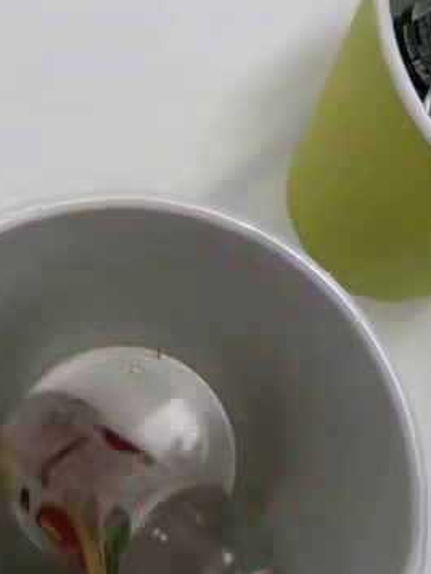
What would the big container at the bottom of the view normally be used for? It would normally be used for holding or storing things.
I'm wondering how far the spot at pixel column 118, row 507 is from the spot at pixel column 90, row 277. 103 mm
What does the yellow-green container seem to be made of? It seems to be made of smooth plastic.
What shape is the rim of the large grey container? Round
